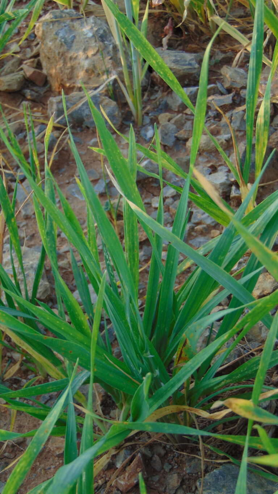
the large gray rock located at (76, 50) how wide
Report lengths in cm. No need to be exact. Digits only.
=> 16
